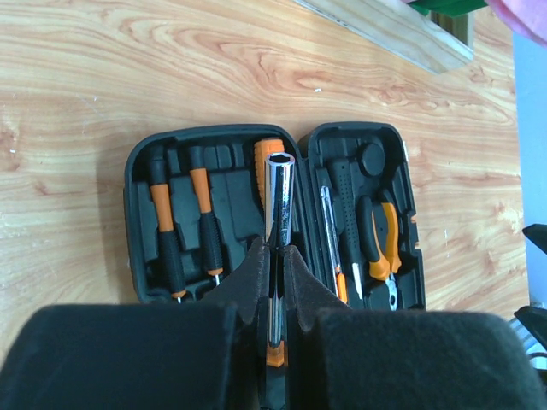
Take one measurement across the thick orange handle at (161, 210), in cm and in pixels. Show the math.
Actual size ~ 3.1 cm
Edge pixels: (158, 185), (165, 230)
Size in the image = sqrt((165 - 158)**2 + (230 - 185)**2) = 46 px
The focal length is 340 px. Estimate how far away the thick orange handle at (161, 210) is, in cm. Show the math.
Depth = focal length * actual size / size in the image = 340 * 3.1 / 46 = 22.9 cm
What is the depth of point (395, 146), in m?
0.372
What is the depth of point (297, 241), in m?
0.289
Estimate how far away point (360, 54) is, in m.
0.382
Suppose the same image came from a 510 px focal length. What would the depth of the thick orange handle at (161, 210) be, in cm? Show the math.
Depth = focal length * actual size / size in the image = 510 * 3.1 / 46 = 34.4 cm
